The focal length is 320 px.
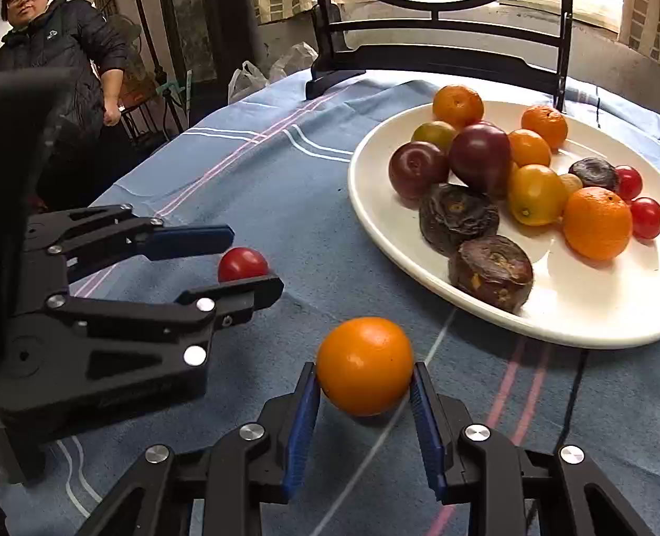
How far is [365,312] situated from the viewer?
162 millimetres

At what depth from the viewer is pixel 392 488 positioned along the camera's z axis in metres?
0.101

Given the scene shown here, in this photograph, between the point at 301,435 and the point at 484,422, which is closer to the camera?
the point at 301,435

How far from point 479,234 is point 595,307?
75 mm

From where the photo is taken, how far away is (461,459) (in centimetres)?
6.4

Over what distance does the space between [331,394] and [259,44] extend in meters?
1.728

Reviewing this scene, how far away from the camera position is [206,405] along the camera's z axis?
141 mm

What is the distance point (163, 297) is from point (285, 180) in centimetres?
13.4

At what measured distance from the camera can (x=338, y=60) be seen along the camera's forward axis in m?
0.436

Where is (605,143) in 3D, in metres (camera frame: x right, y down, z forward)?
(0.236, -0.117, 0.191)

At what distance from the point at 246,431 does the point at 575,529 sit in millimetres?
81

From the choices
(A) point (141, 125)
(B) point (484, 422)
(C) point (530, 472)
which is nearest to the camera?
(C) point (530, 472)

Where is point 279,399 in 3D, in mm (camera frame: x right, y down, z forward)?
(-16, 40, 92)

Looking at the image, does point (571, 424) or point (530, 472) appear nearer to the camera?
point (530, 472)

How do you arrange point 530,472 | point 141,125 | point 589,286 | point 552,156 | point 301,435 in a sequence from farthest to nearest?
point 141,125
point 552,156
point 589,286
point 301,435
point 530,472

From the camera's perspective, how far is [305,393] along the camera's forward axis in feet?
0.320

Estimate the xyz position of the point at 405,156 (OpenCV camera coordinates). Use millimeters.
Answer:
(44, -67, 182)

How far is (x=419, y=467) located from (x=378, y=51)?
491mm

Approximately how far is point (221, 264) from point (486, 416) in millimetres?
154

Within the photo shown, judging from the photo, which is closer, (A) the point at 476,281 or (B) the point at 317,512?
(B) the point at 317,512

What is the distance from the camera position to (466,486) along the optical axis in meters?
0.056

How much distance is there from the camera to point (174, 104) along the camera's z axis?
1.608 meters

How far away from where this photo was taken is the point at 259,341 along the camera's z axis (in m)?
0.161
